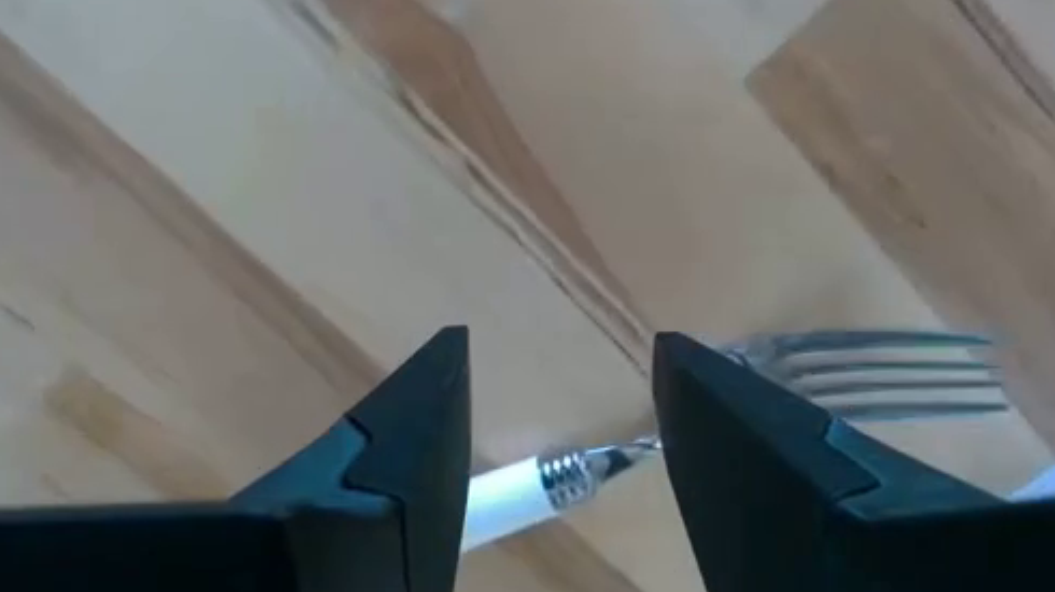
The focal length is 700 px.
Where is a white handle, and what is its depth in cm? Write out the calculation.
Position in the image: (509, 502)
Endpoints: (488, 472), (509, 533)
Span in the image = √((509 − 488)² + (533 − 472)²) = 65 px
Actual span ≈ 1.4 cm
Depth = focal length × actual span / span in the image = 700 × 1.4 / 65 = 15.1 cm
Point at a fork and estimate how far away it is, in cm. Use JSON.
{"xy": [838, 367], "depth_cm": 14.1}
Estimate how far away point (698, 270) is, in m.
0.134
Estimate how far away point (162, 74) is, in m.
0.122
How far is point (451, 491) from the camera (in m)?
0.081
